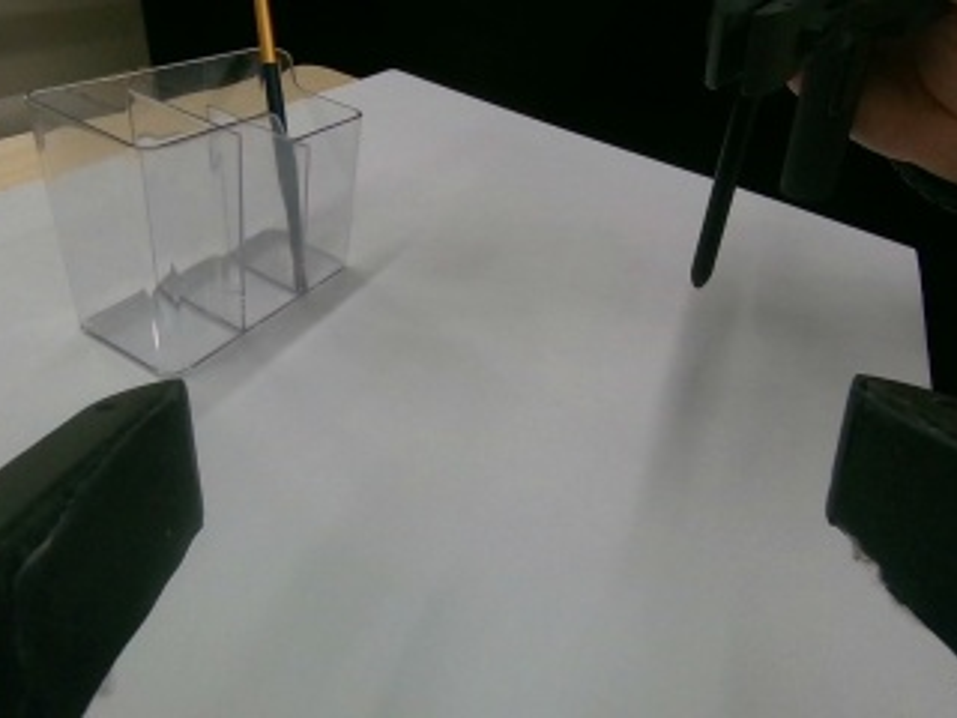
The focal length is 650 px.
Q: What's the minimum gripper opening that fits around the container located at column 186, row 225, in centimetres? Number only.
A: 13.2
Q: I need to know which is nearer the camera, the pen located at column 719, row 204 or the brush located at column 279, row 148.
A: pen
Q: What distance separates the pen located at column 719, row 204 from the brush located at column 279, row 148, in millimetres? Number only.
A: 171
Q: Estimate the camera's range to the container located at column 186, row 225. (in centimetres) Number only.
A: 24.0
